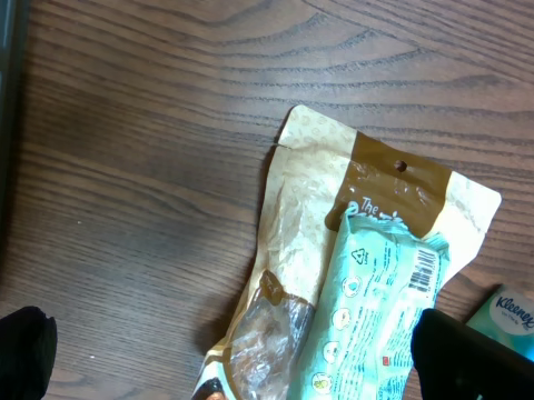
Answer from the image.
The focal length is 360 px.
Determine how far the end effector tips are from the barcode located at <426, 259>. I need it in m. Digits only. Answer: 0.170
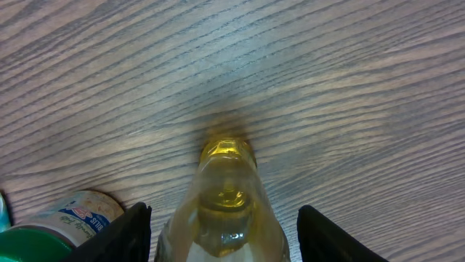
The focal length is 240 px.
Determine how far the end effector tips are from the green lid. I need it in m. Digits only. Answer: 0.112
